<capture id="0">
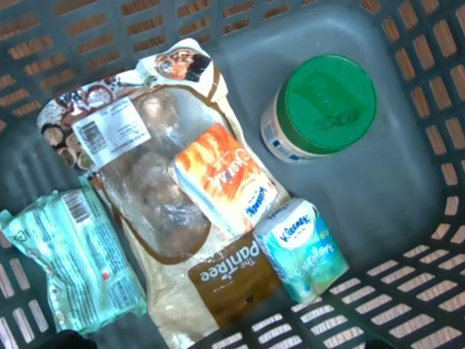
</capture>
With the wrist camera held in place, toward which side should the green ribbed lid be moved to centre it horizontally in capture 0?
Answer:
left
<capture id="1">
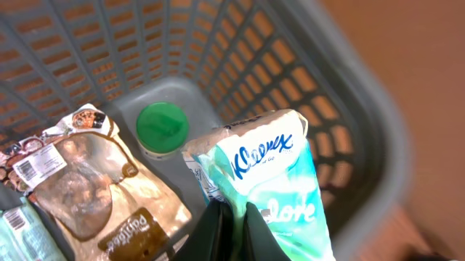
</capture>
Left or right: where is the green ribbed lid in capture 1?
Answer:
left
